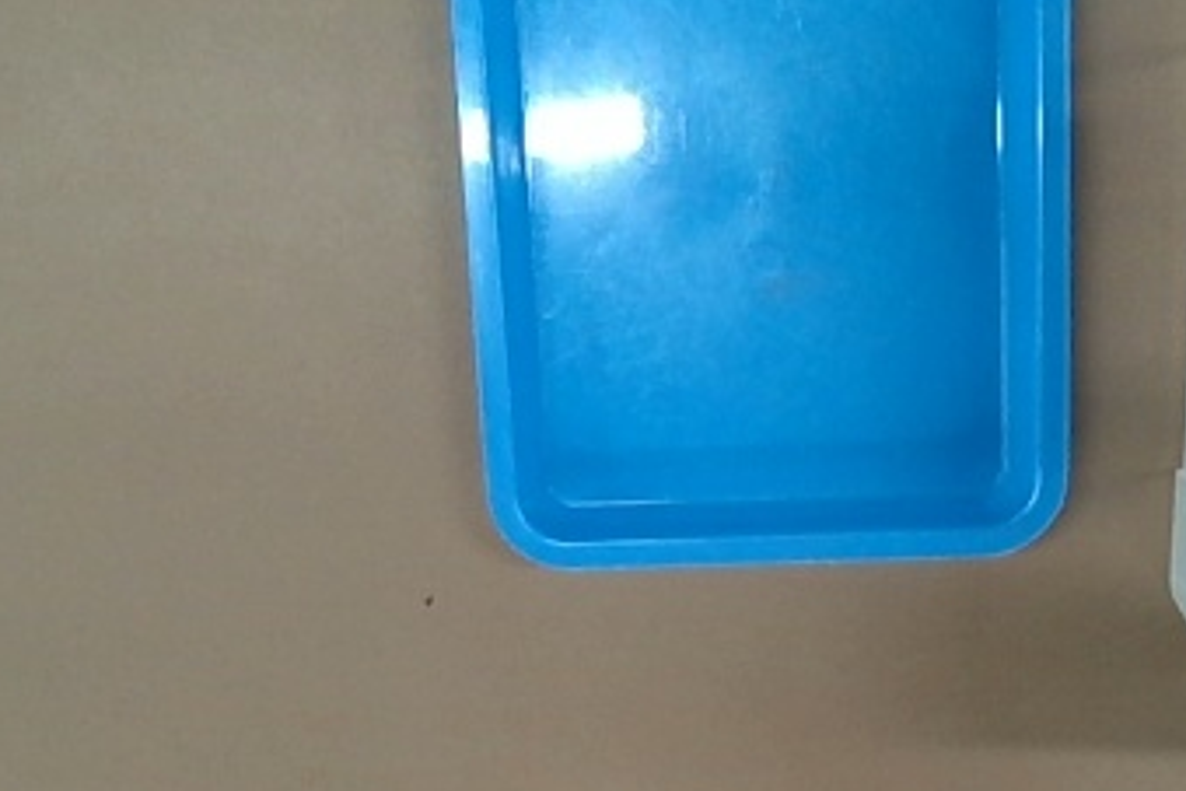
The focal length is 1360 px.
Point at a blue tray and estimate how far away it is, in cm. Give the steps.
Position in the image: (757, 19)
Opposite edges: (466, 183), (1064, 160)
Size in the image = √((1064 - 466)² + (183 - 160)²) = 598 px
Actual size ≈ 26.3 cm
Distance from the camera = focal length × actual size / size in the image = 1360 × 26.3 / 598 = 59.8 cm
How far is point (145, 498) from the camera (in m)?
0.66
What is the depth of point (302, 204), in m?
0.63
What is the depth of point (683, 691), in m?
0.67
